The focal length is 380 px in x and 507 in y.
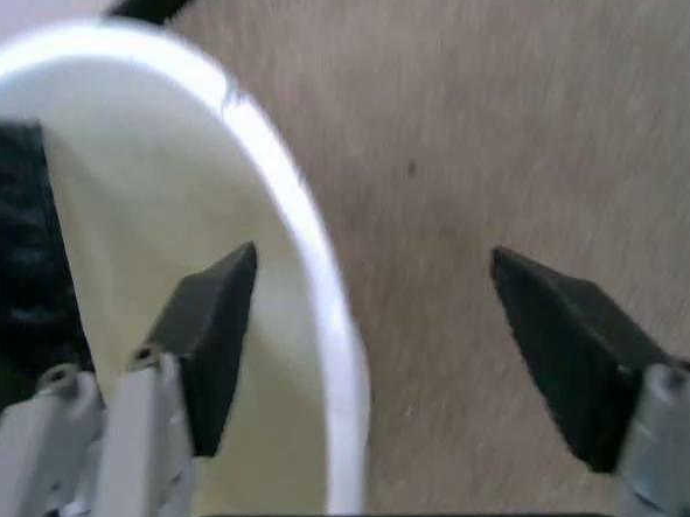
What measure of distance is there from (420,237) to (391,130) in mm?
94

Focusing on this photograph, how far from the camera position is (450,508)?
0.348m

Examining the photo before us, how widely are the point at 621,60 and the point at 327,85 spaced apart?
0.295m

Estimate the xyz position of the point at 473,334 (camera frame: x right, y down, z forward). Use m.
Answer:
(0.122, 0.054, 0.368)

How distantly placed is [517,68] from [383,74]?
0.138 meters

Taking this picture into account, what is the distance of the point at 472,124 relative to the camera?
0.396m

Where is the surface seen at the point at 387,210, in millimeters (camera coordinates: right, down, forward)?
(43, -38, 399)

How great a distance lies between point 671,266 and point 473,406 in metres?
0.197

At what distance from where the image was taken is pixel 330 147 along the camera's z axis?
420mm

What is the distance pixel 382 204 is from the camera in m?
0.402

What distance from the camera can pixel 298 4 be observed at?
1.483 feet

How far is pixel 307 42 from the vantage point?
1.453 feet

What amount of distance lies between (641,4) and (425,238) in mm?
271

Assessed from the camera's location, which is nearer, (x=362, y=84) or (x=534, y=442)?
(x=534, y=442)

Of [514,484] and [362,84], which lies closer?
[514,484]

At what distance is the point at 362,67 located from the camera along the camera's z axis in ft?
1.400

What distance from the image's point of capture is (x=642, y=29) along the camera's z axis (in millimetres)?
379

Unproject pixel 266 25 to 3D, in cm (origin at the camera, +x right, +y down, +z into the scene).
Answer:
(-9.6, -21.2, 45.6)

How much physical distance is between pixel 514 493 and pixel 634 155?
26.0cm

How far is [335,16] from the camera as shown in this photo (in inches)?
17.37
